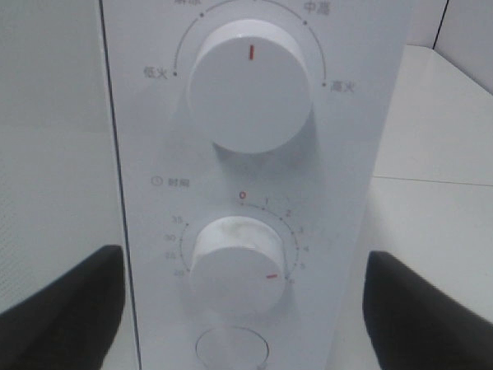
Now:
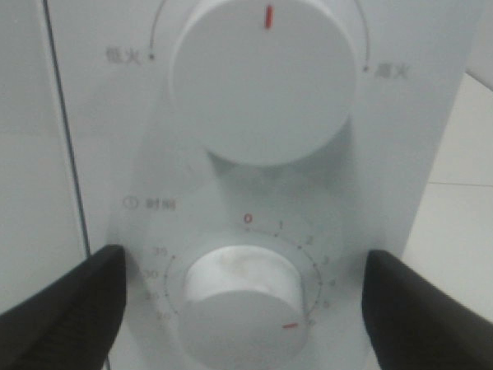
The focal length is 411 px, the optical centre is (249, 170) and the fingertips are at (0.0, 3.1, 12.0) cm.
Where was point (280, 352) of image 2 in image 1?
[264, 297]
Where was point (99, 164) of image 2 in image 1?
[135, 152]
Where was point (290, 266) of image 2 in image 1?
[274, 233]
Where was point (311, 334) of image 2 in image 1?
[291, 290]
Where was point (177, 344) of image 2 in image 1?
[188, 294]
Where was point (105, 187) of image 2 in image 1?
[139, 169]
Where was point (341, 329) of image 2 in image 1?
[315, 285]
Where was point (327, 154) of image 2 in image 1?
[298, 147]
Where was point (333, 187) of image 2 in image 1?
[304, 172]
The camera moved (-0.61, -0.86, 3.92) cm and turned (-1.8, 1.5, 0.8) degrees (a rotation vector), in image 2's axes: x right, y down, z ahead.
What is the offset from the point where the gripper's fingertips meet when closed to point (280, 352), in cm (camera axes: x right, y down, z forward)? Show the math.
Match in image 1: (264, 297)
Lens distortion: small
With the camera's turn undone = (264, 297) rotated by (1.8, -1.5, -0.8) degrees = (255, 283)
Shift in y = 283 - 352 = -69 px
Pixels from centre = 283 - 170 = 113 px
Depth = (focal length * move down - pixels from centre * move ahead) / shift = (411 * (-0.86) - 113 * 3.92) / (-69) = (-353.46 - 442.96) / (-69) = -796.42 / (-69) = 11.5 cm
Right of the camera = (x - centre x) * depth / focal length = (280 - 249) * 11.5 / 411 = 0.9 cm
Down from the camera = (y - centre y) * depth / focal length = (352 - 170) * 11.5 / 411 = 5.1 cm
Offset = (right, down, depth) - fingertips = (0.9, 5.1, 11.5) - (0.0, 3.1, 12.0) = (0.9, 2.0, -0.5) cm
Between the fingers? maybe
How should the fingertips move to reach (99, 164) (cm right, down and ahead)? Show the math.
Match in image 1: (135, 152)
Lens distortion: small
With the camera's turn undone = (135, 152) rotated by (1.8, -1.5, -0.8) degrees = (123, 141)
Shift in x = 123 - 99 = 24 px
Pixels from centre = 123 - 249 = -126 px
Depth = (focal length * move right - pixels from centre * move ahead) / shift = (411 * (-0.61) - (-126) * 3.92) / 24 = (-250.71 - (-493.92)) / 24 = 243.21 / 24 = 10.1 cm
Right of the camera = (x - centre x) * depth / focal length = (99 - 249) * 10.1 / 411 = -3.7 cm
Down from the camera = (y - centre y) * depth / focal length = (164 - 170) * 10.1 / 411 = -0.1 cm
Offset = (right, down, depth) - fingertips = (-3.7, -0.1, 10.1) - (0.0, 3.1, 12.0) = (-3.7, -3.2, -1.9) cm
Between the fingers? no
